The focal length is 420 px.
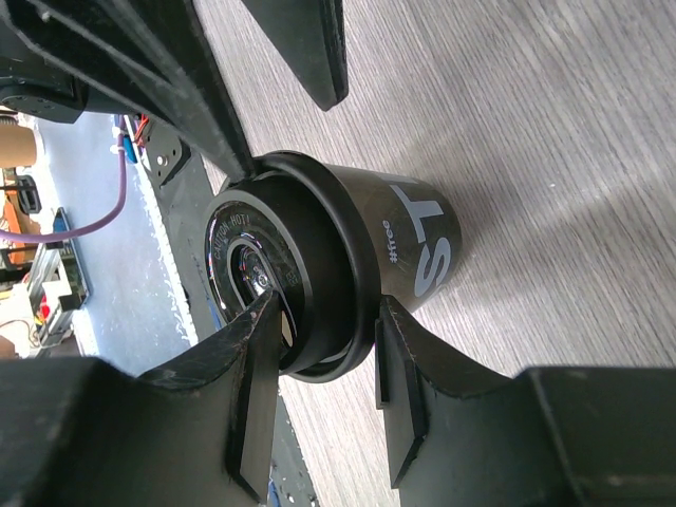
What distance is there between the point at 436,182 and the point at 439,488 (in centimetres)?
17.0

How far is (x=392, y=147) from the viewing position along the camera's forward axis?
0.762ft

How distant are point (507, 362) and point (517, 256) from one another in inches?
2.12

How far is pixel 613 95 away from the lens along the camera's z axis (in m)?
0.159

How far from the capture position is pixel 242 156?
0.135 meters

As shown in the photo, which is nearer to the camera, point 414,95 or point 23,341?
point 414,95

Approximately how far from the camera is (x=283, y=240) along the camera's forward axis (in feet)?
0.437

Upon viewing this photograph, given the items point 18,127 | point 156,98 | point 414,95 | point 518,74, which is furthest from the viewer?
point 18,127

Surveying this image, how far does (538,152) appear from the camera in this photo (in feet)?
0.593

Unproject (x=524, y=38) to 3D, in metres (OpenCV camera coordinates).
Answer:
(0.080, -0.093, 0.178)

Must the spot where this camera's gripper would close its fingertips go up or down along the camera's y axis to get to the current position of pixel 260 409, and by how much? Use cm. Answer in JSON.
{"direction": "down", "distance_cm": 1.9}

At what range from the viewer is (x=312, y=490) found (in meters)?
0.327

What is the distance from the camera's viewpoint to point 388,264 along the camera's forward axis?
0.146 meters

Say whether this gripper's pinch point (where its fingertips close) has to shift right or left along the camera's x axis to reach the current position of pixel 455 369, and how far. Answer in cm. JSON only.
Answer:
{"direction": "right", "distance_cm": 2.5}

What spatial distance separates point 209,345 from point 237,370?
0.015 m

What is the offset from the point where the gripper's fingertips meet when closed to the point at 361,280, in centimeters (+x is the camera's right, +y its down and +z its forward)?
(1.0, -1.0, -2.1)

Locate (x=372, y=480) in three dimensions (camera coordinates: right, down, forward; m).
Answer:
(0.022, 0.154, 0.279)

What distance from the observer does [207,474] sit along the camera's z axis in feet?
0.218

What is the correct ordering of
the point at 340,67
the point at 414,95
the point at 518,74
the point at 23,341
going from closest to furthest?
the point at 340,67, the point at 518,74, the point at 414,95, the point at 23,341

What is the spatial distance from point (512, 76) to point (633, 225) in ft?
0.267

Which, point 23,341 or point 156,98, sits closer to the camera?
point 156,98

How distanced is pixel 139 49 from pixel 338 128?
157 millimetres

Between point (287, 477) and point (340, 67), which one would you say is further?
point (287, 477)

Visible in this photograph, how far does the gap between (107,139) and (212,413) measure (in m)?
0.563

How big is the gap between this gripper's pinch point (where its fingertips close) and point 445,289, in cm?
9.3

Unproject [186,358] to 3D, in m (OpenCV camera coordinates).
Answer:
(-0.031, 0.022, 0.085)

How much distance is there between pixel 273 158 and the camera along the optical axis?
144 mm
